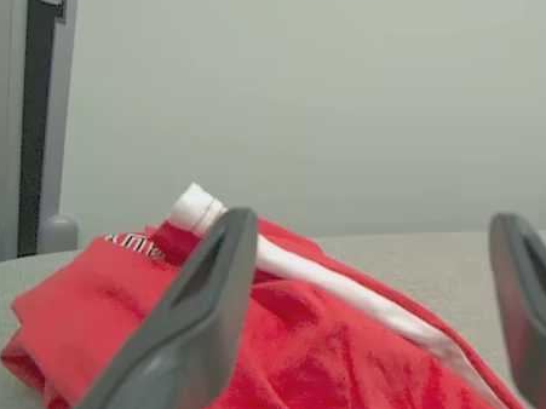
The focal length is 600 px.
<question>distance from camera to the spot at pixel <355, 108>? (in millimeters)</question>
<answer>863 millimeters</answer>
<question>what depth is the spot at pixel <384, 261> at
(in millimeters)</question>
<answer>520 millimeters</answer>
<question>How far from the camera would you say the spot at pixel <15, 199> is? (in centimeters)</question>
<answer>73.0 centimeters</answer>
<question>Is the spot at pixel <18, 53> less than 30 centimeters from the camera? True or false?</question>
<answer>False</answer>
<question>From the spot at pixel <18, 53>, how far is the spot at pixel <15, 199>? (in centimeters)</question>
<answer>16.7 centimeters</answer>
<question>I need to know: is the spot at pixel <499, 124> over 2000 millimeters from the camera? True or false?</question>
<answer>False</answer>
